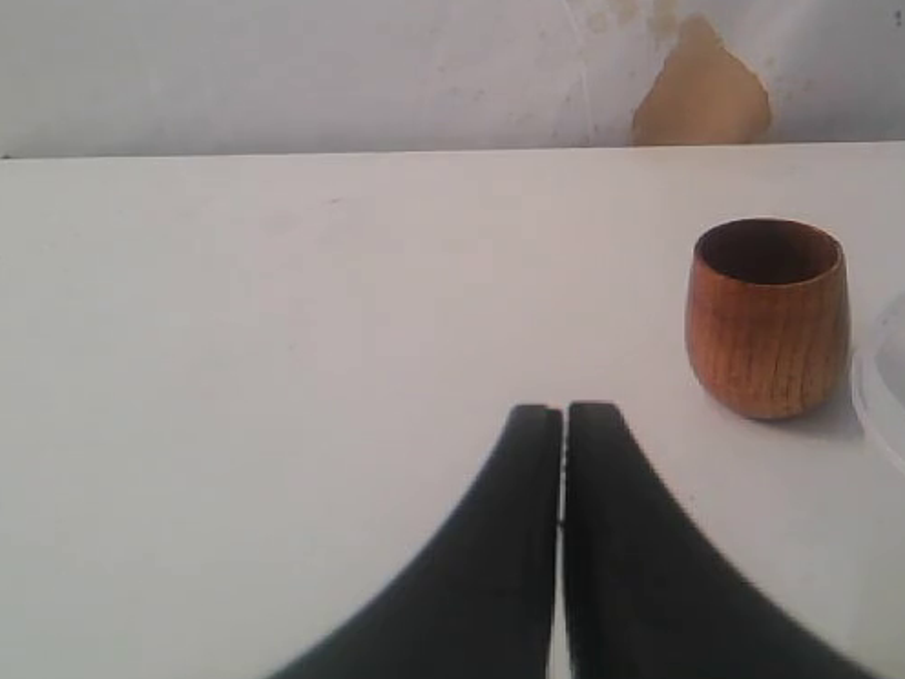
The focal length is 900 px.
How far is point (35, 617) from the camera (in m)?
0.35
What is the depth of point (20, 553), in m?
0.38
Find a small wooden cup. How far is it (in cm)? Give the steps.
Pixel: (767, 318)
Edge pixels: (768, 219), (768, 418)
Size in pixels = 418 - 219 = 199 px
Real size: about 9.2 cm
Depth = focal length * real size / size in pixels = 900 * 9.2 / 199 = 41.6 cm
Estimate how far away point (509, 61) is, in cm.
69.5
